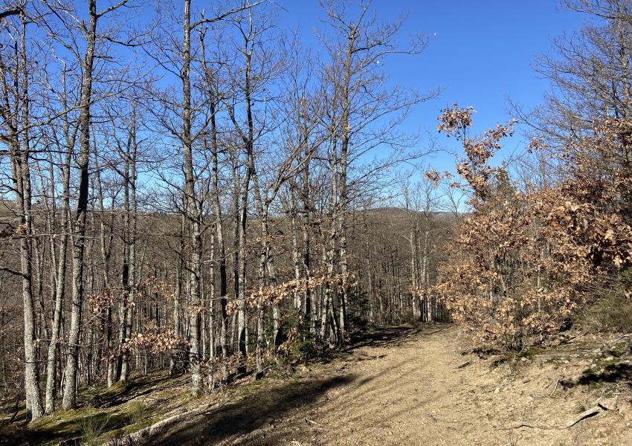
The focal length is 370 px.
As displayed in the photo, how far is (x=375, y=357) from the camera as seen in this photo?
37.4ft

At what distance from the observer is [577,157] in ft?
26.1

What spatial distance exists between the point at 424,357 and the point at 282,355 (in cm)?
449

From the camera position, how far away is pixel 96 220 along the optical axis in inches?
682

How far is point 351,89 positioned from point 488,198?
19.3ft

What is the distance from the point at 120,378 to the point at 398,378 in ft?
41.7

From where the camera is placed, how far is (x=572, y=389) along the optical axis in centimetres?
571

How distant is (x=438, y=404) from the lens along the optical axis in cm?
705

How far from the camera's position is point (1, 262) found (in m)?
11.2

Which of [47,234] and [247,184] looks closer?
[47,234]

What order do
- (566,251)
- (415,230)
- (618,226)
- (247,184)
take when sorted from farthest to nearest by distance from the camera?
(415,230) > (247,184) > (566,251) > (618,226)

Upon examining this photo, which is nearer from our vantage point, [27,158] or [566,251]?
[27,158]

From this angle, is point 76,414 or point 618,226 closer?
point 618,226

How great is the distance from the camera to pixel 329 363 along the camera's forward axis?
35.0 feet

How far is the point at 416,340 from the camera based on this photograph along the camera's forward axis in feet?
48.2

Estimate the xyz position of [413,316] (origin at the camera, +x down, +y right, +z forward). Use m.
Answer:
(6.43, 6.68, 25.34)

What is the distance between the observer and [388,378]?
358 inches

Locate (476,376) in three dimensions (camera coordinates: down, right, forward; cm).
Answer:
(348, 365, 835)

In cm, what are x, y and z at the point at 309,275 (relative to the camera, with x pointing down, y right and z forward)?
(121, -15, 846)

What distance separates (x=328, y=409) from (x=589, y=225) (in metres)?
5.76

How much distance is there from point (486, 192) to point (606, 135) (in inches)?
91.3

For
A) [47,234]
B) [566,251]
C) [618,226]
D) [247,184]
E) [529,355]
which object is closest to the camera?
[618,226]

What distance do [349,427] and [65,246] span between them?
10.8 metres
